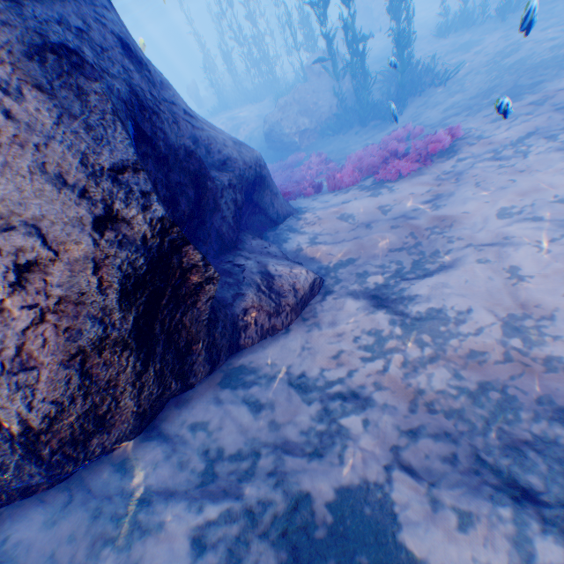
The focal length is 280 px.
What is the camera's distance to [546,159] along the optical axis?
5598 millimetres

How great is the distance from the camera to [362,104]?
1301 cm

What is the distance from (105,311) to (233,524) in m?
2.14

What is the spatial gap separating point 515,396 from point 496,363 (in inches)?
15.8

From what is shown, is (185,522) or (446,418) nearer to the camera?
(185,522)

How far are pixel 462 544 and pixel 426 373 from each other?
64.2 inches

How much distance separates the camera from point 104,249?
7.14ft

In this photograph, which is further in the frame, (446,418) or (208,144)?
(208,144)

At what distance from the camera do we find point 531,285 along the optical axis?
155 inches

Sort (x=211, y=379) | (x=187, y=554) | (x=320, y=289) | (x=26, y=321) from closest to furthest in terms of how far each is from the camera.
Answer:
(x=26, y=321) → (x=187, y=554) → (x=211, y=379) → (x=320, y=289)

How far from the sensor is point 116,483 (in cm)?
270

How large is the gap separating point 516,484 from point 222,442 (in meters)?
2.84

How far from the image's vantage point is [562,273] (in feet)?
12.7

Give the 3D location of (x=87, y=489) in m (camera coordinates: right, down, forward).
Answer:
(-1.84, 1.96, 2.66)

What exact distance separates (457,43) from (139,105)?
17675 millimetres

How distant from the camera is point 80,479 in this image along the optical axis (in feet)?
8.96

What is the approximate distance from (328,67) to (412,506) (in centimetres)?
2002

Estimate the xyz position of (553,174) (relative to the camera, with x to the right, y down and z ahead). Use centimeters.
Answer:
(507, -201, 526)

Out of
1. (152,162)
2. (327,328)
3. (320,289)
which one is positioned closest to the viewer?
(152,162)

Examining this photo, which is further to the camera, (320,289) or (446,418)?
(320,289)

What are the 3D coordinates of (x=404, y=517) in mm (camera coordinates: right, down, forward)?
(1090, 2106, 2520)

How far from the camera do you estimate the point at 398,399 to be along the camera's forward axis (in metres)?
3.40

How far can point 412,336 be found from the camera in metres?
4.00
